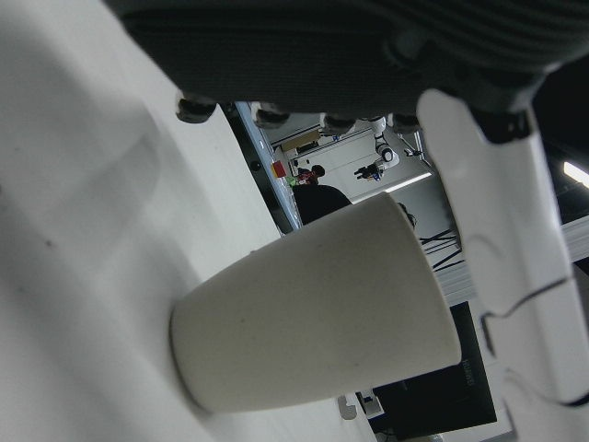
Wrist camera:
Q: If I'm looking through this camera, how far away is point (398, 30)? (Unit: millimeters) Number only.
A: 73
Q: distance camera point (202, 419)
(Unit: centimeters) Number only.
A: 17.8
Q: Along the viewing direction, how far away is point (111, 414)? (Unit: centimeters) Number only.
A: 12.4
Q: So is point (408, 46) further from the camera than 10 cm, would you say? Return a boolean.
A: False
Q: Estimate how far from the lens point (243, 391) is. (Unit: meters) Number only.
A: 0.166
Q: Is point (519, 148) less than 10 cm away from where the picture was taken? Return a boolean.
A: True
